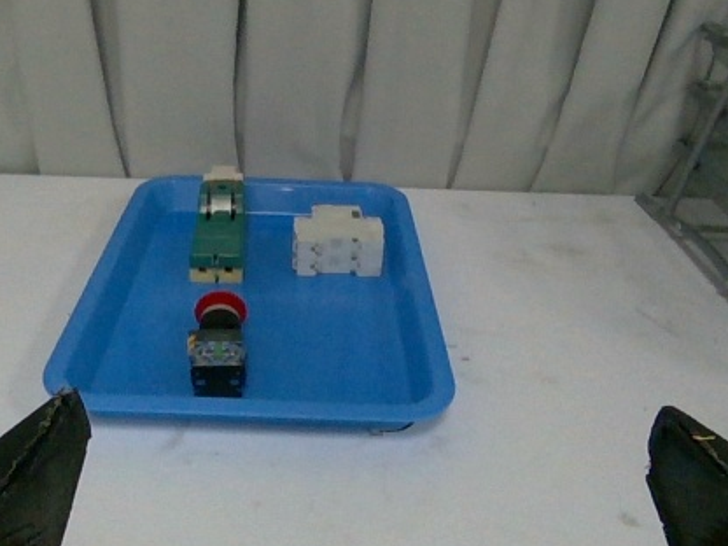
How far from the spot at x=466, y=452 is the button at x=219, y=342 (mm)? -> 175 millimetres
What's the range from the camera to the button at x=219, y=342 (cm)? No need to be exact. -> 46 centimetres
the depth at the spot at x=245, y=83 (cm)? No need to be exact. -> 69 centimetres
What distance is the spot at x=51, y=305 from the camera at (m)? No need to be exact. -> 0.55 metres
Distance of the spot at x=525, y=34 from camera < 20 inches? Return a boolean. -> False
